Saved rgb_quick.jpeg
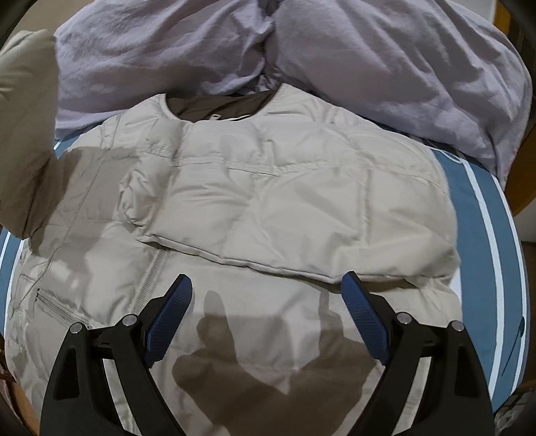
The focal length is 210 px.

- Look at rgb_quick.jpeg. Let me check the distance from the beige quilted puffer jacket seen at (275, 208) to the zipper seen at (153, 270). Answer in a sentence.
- From the beige quilted puffer jacket seen at (275, 208) to the zipper seen at (153, 270) it is 10.7 cm.
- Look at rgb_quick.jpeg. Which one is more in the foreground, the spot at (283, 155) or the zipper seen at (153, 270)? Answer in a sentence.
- In the comparison between the spot at (283, 155) and the zipper seen at (153, 270), the closer to the camera is the zipper seen at (153, 270).
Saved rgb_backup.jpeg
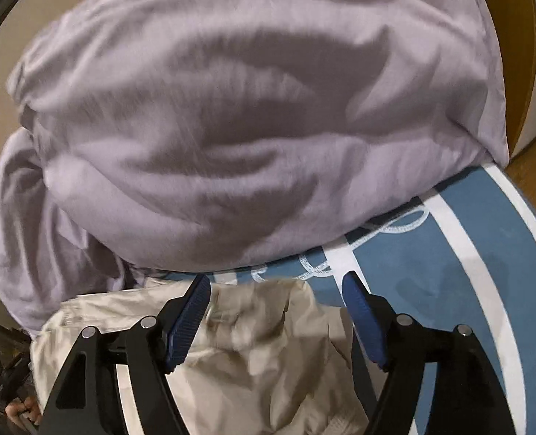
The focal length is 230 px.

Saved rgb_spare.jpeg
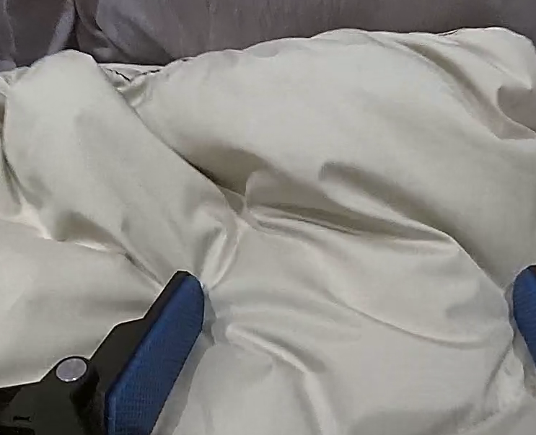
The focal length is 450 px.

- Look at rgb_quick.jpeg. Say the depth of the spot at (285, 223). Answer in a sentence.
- The range from the camera to the spot at (285, 223) is 14.4 cm.
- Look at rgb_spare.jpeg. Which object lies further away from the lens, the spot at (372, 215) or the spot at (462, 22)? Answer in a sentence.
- Seen from the camera, of the spot at (372, 215) and the spot at (462, 22) the further one is the spot at (462, 22).
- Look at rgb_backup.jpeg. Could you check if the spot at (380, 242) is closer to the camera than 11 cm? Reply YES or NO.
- NO
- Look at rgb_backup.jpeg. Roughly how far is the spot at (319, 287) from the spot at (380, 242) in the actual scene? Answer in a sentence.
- The Euclidean distance from the spot at (319, 287) to the spot at (380, 242) measures 7.8 cm.
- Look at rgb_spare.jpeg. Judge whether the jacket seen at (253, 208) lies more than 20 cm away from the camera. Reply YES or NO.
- NO
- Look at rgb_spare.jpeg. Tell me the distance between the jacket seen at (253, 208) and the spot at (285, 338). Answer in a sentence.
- The straight-line distance between the jacket seen at (253, 208) and the spot at (285, 338) is 3.8 cm.
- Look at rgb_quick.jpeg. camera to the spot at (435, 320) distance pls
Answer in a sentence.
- The z-distance from the camera to the spot at (435, 320) is 11.8 cm.
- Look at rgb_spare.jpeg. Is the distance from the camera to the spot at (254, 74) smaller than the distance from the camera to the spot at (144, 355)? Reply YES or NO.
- NO
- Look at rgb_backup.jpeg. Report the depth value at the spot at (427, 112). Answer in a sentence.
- The spot at (427, 112) has a depth from the camera of 15.1 cm.
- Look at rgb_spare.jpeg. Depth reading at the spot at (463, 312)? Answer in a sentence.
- The estimated depth of the spot at (463, 312) from the camera is 9.5 cm.
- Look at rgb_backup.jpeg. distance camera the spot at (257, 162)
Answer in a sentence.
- The picture puts the spot at (257, 162) at a depth of 15.0 cm.
